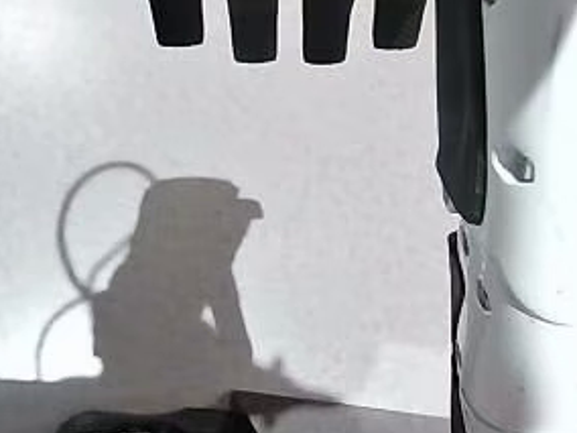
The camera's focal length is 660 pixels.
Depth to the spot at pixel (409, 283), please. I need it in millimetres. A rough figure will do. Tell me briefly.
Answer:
About 594 millimetres from the camera.
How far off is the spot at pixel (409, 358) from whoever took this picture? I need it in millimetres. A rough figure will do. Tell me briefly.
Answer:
Close to 581 millimetres.
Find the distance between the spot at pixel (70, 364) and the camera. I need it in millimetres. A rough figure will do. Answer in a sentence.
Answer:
It's 521 millimetres away.
